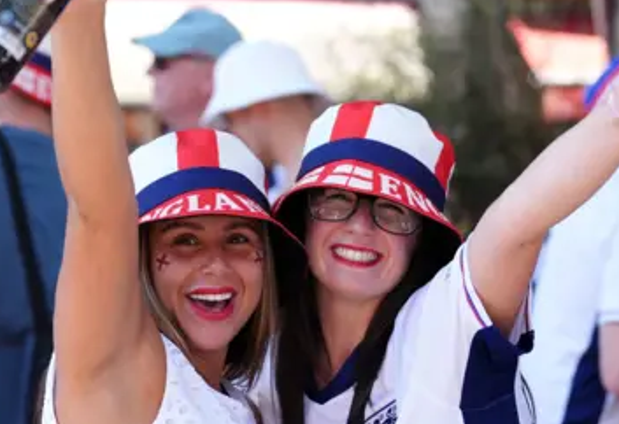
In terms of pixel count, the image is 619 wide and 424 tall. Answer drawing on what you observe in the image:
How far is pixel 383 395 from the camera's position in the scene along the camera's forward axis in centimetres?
314

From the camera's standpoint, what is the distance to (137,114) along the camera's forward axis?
1315cm

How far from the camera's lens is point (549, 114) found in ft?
24.7

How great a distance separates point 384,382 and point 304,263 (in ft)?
1.12

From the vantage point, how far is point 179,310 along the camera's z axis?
123 inches

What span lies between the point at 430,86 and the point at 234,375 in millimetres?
4400

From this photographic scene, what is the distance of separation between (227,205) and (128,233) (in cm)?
45

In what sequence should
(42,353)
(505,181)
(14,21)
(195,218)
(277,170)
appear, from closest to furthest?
(14,21) → (195,218) → (42,353) → (277,170) → (505,181)

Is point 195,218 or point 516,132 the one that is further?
point 516,132

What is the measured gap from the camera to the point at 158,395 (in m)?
2.80

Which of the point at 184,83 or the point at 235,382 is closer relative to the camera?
the point at 235,382

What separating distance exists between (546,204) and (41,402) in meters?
0.82

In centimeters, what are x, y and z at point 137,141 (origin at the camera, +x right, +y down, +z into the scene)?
(-114, -47, 1268)

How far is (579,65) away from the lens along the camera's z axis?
11.2 m

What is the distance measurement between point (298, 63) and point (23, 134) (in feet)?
3.61

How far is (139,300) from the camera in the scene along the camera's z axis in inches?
109

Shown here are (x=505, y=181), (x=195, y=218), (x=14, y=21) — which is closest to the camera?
(x=14, y=21)

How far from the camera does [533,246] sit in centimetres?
291

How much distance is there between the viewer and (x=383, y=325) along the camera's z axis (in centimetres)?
323

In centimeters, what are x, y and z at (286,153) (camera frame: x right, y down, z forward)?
(-7, -17, 560)

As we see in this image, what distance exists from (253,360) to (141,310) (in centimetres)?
59

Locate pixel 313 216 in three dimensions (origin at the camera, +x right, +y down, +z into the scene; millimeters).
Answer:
(6, 8, 3354)
